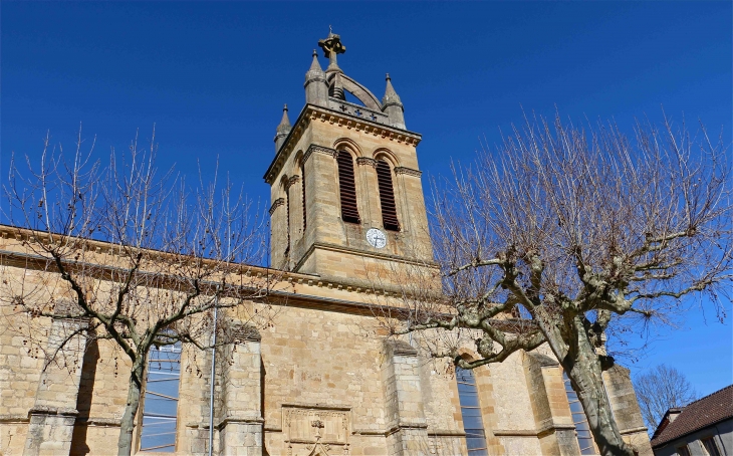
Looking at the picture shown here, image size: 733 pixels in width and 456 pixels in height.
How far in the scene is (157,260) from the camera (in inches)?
440

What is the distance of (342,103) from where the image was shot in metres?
23.2

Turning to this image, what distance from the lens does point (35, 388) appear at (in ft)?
38.0

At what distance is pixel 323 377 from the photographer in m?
15.0

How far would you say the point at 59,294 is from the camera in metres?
13.0

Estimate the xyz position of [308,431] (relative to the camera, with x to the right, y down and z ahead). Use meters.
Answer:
(-1.43, 5.02, 13.98)

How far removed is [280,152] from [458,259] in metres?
13.1

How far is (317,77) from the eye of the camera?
75.3 ft

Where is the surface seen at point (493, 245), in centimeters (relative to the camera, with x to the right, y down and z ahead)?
(266, 37, 1188)

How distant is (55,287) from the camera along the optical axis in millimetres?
12961

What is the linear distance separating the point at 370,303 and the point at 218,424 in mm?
5649

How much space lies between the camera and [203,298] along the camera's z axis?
13.6 m

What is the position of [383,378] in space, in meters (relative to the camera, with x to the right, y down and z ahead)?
(0.46, 4.16, 15.70)

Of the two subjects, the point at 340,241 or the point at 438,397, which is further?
the point at 340,241

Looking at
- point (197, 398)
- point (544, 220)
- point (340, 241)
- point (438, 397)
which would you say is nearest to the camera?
point (544, 220)

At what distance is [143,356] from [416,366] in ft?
27.1

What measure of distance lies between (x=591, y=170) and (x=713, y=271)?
9.26ft

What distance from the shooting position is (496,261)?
1060 cm

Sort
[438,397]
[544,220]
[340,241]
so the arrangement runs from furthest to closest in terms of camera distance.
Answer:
[340,241]
[438,397]
[544,220]

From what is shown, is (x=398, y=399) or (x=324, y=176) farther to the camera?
(x=324, y=176)

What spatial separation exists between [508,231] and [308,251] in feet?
29.1

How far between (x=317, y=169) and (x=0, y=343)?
37.4 ft

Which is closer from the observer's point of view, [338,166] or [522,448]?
[522,448]
